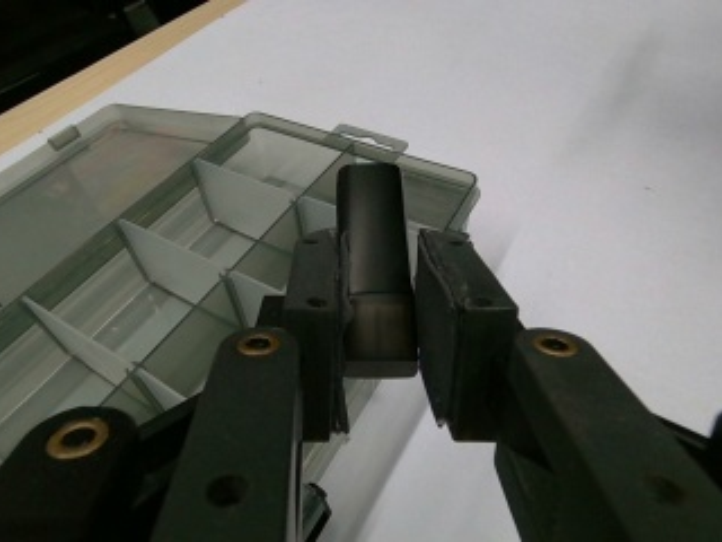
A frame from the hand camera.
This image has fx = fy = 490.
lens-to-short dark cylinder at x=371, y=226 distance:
112 mm
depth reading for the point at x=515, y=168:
287 mm
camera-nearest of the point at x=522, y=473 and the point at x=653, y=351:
the point at x=522, y=473
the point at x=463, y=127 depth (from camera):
315 mm
